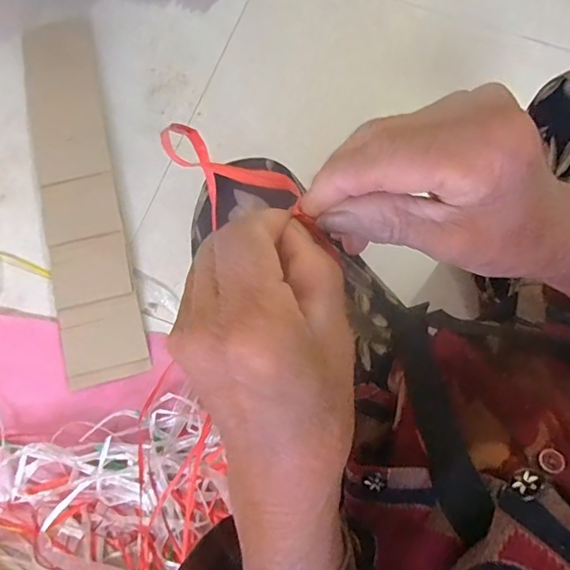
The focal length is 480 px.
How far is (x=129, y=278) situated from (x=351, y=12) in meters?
0.677

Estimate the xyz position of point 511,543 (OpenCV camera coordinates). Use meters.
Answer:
(0.087, 0.100, 0.184)

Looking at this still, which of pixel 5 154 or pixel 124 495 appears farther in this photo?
pixel 5 154

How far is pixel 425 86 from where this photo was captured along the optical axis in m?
0.936

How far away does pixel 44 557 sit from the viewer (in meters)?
0.680

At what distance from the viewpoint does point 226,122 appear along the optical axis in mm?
931

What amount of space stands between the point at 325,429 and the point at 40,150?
0.879m

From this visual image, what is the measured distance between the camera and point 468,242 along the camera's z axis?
0.619 ft

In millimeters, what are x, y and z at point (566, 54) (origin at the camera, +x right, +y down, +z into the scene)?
(562, -461, 951)

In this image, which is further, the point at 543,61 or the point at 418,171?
the point at 543,61

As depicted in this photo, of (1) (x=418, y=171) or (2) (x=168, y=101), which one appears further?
(2) (x=168, y=101)

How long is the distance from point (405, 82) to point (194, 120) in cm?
42.0

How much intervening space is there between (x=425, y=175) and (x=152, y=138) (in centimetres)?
80.7

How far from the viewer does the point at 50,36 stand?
93.4cm

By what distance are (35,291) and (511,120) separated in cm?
82.8

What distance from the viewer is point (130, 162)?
2.846 ft

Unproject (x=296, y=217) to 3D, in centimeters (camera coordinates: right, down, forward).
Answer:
(0.5, -2.9, 20.2)

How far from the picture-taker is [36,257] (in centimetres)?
83.7

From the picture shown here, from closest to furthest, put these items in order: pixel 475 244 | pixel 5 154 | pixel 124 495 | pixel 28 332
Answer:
1. pixel 475 244
2. pixel 124 495
3. pixel 28 332
4. pixel 5 154

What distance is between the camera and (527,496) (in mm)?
193

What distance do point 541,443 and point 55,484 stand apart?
0.697 m

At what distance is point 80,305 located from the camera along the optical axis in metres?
0.803

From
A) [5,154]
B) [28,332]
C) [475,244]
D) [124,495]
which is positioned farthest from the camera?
[5,154]
